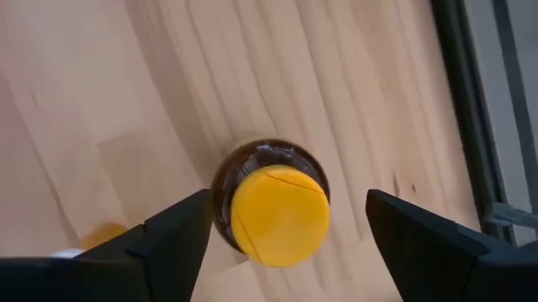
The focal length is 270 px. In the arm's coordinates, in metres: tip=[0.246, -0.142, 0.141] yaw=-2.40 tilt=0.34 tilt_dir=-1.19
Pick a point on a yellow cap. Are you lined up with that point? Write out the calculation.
Yellow cap: pixel (279, 202)
Where the gripper would land: (286, 191)
Gap right in the picture: about -0.003 m
Gap up in the picture: about -0.004 m
Picture right, in the arm's axes = (cos(yaw), sin(yaw)) = (cos(-2.40), sin(-2.40)) = (-0.737, -0.675)
Picture up, in the arm's axes = (-sin(yaw), cos(yaw)) = (0.675, -0.737)
Move = gap right * picture right + gap up * picture up = -0.003 * (-0.737, -0.675) + (-0.004) * (0.675, -0.737) = (0.000, 0.005) m
New position = tip + move = (0.246, -0.142) + (0.000, 0.005) = (0.246, -0.137) m
Distance to move = sqrt(0.000^2 + 0.005^2) = 0.005 m
Lined up (within 0.02 m)? 0.005 < 0.02, so yes
